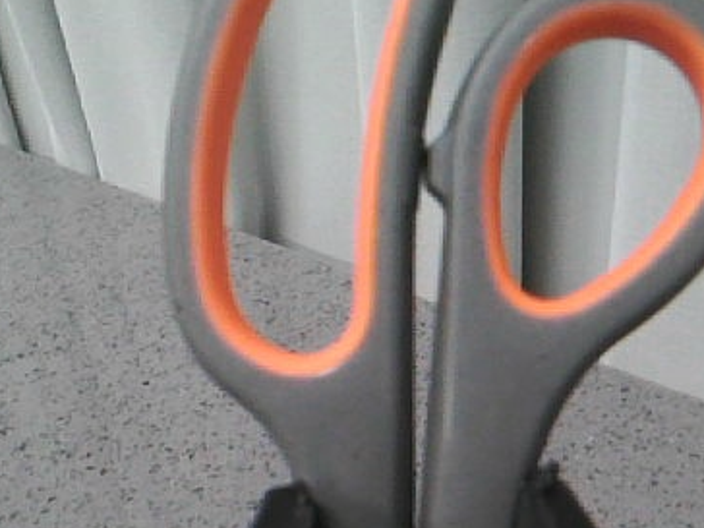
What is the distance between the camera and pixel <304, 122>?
Roughly 48 centimetres.
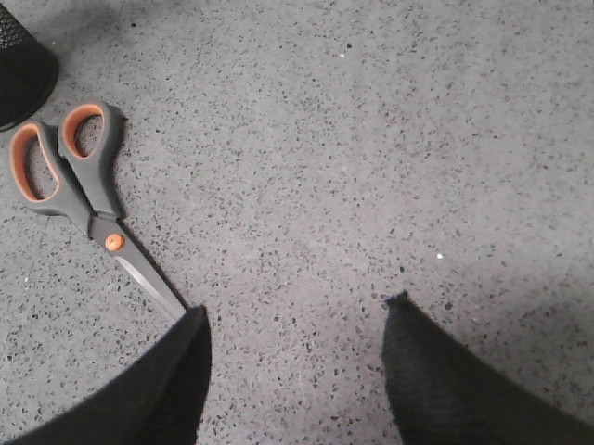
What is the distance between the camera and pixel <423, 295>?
Roughly 22 centimetres.
